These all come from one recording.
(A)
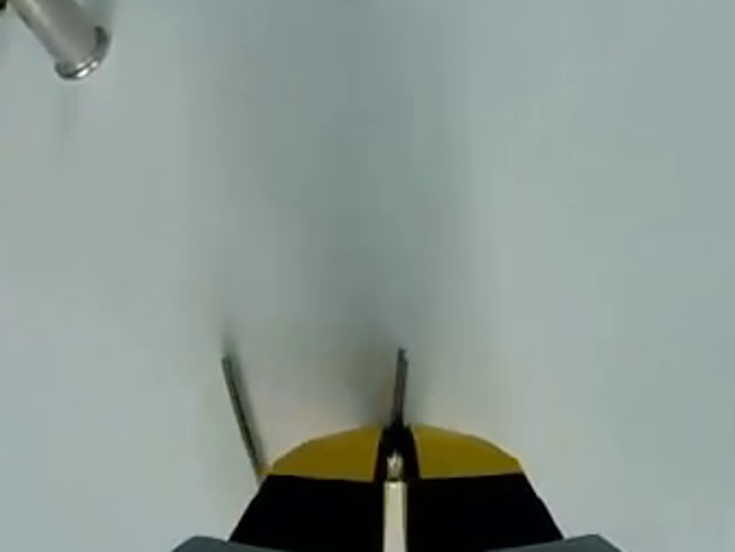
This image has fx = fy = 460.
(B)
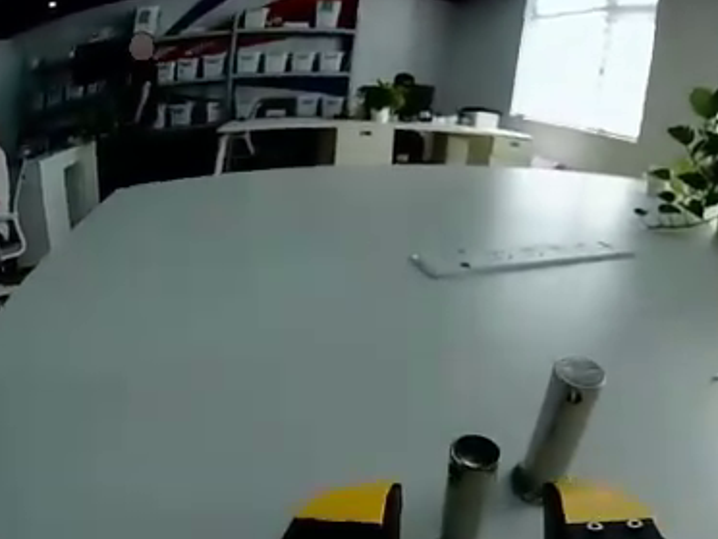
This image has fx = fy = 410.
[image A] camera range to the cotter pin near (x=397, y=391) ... 0.130 m
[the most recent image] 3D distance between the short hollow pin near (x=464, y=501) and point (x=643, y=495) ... 0.108 m
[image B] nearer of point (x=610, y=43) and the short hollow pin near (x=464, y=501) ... The short hollow pin near (x=464, y=501)
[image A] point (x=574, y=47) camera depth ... 0.150 m
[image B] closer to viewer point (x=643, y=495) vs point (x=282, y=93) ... Point (x=643, y=495)
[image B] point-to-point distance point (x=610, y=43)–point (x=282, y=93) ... 3.702 m
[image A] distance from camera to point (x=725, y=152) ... 0.146 m
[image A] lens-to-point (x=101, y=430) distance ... 0.125 m
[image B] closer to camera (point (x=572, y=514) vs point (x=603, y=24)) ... Point (x=572, y=514)
